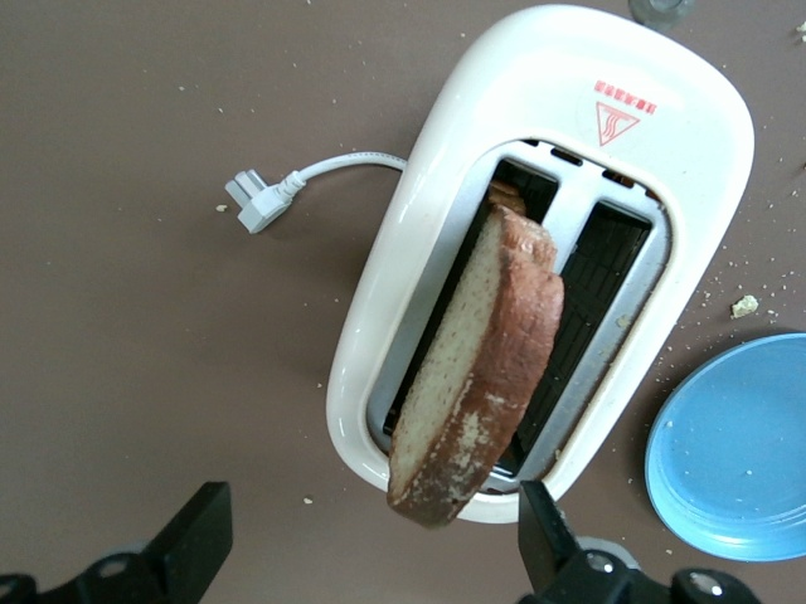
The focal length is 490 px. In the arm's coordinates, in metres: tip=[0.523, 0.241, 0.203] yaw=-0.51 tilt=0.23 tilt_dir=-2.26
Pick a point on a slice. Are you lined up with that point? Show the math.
Slice: at (482, 368)
Going straight down, the gripper lands at: (382, 455)
Offset right in the image ≈ 0.032 m
Offset up in the image ≈ 0.053 m
Image right, in the arm's axes = (cos(yaw), sin(yaw)) = (cos(-0.51), sin(-0.51)) = (0.873, -0.488)
Image up, in the arm's axes = (-sin(yaw), cos(yaw)) = (0.488, 0.873)
Move = offset right * image right + offset up * image up = 0.032 * (0.873, -0.488) + 0.053 * (0.488, 0.873) = (0.054, 0.031) m
New position = tip + move = (0.523, 0.241) + (0.054, 0.031) = (0.577, 0.272) m
Length of the move = sqrt(0.054^2 + 0.031^2) = 0.062 m
Lined up (within 0.02 m)? 0.062 >= 0.02, so no
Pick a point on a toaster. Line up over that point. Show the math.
Toaster: at (574, 107)
Going straight down, the gripper lands at: (382, 455)
Offset right in the image ≈ 0.071 m
Offset up in the image ≈ 0.123 m
Image right, in the arm's axes = (cos(yaw), sin(yaw)) = (cos(-0.51), sin(-0.51)) = (0.873, -0.488)
Image up, in the arm's axes = (-sin(yaw), cos(yaw)) = (0.488, 0.873)
Move = offset right * image right + offset up * image up = 0.071 * (0.873, -0.488) + 0.123 * (0.488, 0.873) = (0.122, 0.073) m
New position = tip + move = (0.523, 0.241) + (0.122, 0.073) = (0.645, 0.314) m
Length of the move = sqrt(0.122^2 + 0.073^2) = 0.142 m
Lined up to begin with (within 0.02 m)? 0.142 >= 0.02, so no
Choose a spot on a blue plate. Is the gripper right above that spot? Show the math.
Blue plate: at (726, 453)
Going straight down, the gripper lands at: (382, 455)
Offset right in the image ≈ 0.257 m
Offset up in the image ≈ -0.127 m
Image right, in the arm's axes = (cos(yaw), sin(yaw)) = (cos(-0.51), sin(-0.51)) = (0.873, -0.488)
Image up, in the arm's axes = (-sin(yaw), cos(yaw)) = (0.488, 0.873)
Move = offset right * image right + offset up * image up = 0.257 * (0.873, -0.488) + (-0.127) * (0.488, 0.873) = (0.162, -0.236) m
New position = tip + move = (0.523, 0.241) + (0.162, -0.236) = (0.685, 0.005) m
Length of the move = sqrt(0.162^2 + (-0.236)^2) = 0.286 m
Lined up (within 0.02 m)? 0.286 >= 0.02, so no
